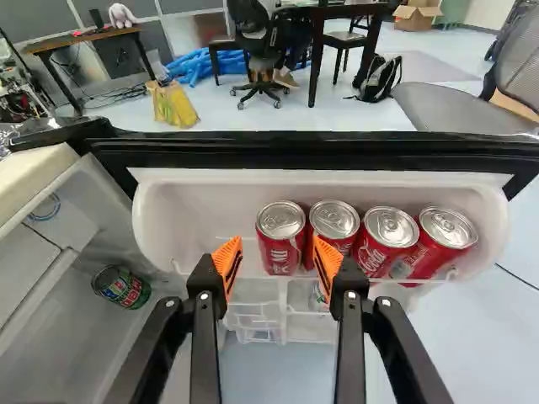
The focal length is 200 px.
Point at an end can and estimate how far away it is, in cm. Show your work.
Location: (279, 245)
Edge pixels: (258, 238), (303, 238)
Apparent size = 303 − 258 = 45 px
Physical size ≈ 4.9 cm
Depth = focal length × physical size / apparent size = 200 × 4.9 / 45 = 21.8 cm
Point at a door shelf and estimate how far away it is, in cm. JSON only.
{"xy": [198, 207], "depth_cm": 26.1}
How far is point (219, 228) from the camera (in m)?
0.29
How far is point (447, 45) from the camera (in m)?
3.79
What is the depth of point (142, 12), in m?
2.31
